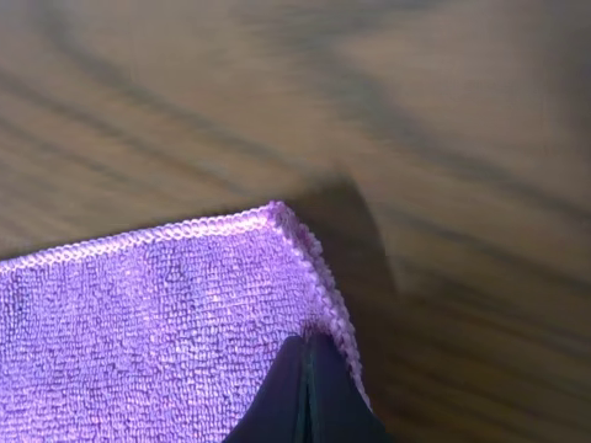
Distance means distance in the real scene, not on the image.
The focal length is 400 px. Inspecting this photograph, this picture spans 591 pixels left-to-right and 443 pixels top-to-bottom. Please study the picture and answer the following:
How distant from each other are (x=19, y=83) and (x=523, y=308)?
17.2 cm

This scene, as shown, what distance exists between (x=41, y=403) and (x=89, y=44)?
114mm

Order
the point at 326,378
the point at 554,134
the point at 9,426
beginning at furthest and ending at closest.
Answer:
the point at 9,426 → the point at 554,134 → the point at 326,378

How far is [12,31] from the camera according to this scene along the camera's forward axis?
0.483 ft

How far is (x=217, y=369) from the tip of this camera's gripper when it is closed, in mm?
23

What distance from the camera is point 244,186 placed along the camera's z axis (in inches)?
4.36

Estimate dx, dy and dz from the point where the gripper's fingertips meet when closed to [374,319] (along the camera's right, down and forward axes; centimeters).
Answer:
(1.7, -1.1, 0.1)

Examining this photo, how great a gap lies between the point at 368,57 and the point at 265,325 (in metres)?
0.076

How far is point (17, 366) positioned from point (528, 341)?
0.139 m

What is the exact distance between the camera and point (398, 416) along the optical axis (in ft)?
0.296

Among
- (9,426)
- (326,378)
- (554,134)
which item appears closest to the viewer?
(326,378)

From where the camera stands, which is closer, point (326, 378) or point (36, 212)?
point (326, 378)

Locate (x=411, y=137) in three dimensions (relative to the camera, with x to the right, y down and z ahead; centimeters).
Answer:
(3.0, -2.1, 10.1)

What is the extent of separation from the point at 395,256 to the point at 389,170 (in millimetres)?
22

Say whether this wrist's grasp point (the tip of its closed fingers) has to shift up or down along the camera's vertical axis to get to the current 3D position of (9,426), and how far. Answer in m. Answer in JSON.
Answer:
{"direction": "down", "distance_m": 0.025}

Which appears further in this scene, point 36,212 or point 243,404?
point 36,212

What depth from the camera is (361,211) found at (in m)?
0.101

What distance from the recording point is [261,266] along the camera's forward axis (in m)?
0.104

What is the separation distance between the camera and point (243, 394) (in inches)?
3.92

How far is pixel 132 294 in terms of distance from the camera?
0.373 ft

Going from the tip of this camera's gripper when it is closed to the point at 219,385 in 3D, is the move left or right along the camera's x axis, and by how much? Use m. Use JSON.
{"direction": "left", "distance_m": 0.021}

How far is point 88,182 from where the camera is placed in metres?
0.125

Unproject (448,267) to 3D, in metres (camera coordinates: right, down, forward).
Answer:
(0.036, 0.011, 0.093)

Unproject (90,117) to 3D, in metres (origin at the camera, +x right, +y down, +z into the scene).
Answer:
(-0.066, -0.034, 0.130)

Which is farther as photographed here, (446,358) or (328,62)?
(328,62)

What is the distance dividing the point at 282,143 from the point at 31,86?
9.6cm

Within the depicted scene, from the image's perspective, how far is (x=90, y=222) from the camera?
0.122m
